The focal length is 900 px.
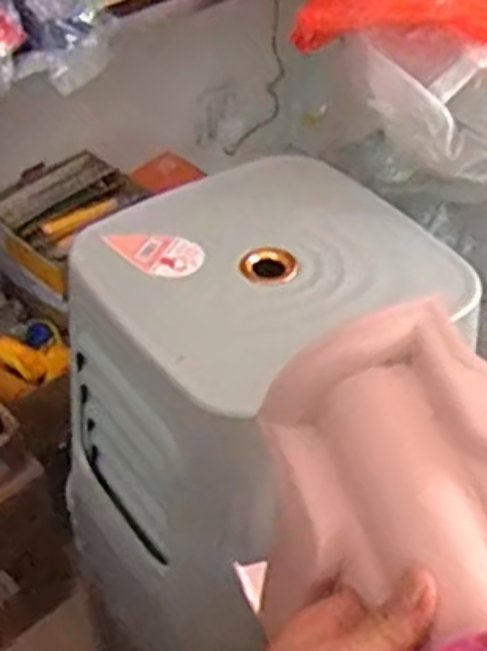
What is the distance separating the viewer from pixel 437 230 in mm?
795

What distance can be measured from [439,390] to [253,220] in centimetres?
34.2

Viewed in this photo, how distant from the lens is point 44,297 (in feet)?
3.878

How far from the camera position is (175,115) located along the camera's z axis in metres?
1.358

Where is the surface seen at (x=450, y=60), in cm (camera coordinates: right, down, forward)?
(16.6, -21.2, 73.9)

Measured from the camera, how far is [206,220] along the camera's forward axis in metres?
0.714

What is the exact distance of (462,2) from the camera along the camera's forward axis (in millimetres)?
731

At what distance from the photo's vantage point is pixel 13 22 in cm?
73.5

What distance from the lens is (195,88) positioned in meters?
1.337

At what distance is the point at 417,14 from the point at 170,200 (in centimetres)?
24.6

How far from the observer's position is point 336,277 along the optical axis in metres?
0.677

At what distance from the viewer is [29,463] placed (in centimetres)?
97.7

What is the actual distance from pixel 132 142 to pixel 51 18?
62.1cm

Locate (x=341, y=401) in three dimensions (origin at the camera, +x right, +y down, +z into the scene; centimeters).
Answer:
(4.5, 3.5, 41.1)

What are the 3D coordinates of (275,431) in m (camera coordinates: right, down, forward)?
(0.015, 0.051, 0.430)

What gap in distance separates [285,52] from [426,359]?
1.041 meters
